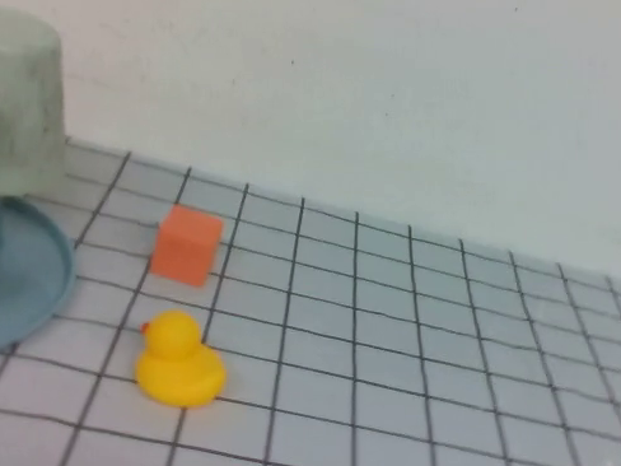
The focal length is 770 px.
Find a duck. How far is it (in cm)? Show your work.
Location: (180, 362)
Edges: (148, 325), (203, 404)
Span in the image = √((203 − 148)² + (404 − 325)²) = 96 px
Physical span ≈ 5.5 cm
Distance from the camera = focal length × physical span ÷ span in the image = 770 × 5.5 ÷ 96 = 44.1 cm
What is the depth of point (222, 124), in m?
0.656
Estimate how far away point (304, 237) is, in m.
0.639
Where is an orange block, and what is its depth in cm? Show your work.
Location: (186, 242)
Edges: (175, 281), (196, 210)
Span in the image = √((196 − 175)² + (281 − 210)²) = 74 px
Physical span ≈ 5.3 cm
Distance from the camera = focal length × physical span ÷ span in the image = 770 × 5.3 ÷ 74 = 55.1 cm
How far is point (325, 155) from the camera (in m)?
0.677
